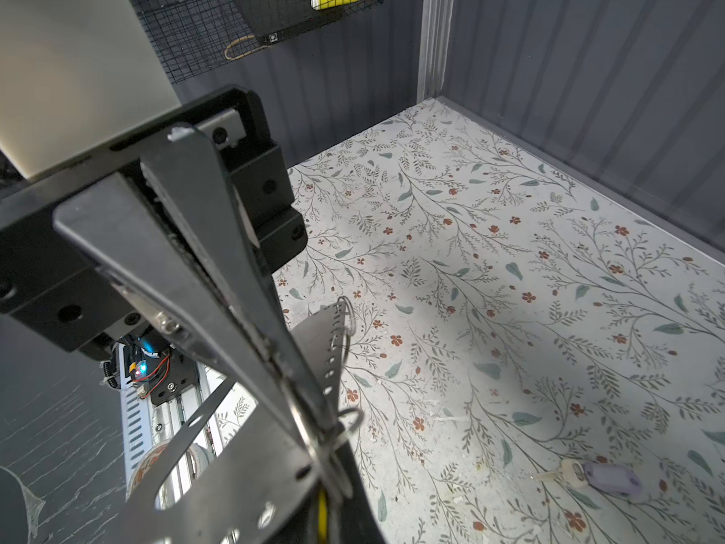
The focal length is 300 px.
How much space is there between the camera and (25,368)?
459mm

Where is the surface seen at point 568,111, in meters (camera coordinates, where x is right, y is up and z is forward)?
(0.368, 0.272, 0.597)

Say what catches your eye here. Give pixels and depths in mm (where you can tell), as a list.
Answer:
- lilac key (611, 478): 351 mm
- yellow key (322, 516): 59 mm
- flat dark grey oval plate (234, 470)

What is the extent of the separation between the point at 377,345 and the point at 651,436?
309 mm

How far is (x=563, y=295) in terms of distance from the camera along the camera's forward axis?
473 mm

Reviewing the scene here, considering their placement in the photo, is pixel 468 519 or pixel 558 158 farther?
pixel 558 158

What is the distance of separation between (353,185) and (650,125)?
1.551 feet

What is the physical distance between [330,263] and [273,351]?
477 mm

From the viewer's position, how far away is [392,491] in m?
0.353

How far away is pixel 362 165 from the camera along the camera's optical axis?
67.4 centimetres

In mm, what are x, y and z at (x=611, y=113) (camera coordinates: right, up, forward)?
(400, 242, 547)

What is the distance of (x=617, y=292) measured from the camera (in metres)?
0.470

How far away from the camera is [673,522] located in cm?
33.6

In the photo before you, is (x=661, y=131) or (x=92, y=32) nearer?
(x=92, y=32)

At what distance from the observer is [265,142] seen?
0.120m

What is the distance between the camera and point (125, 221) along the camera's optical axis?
0.220ft

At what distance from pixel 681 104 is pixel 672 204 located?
14.2 centimetres

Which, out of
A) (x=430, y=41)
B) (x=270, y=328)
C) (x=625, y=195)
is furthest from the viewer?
(x=430, y=41)
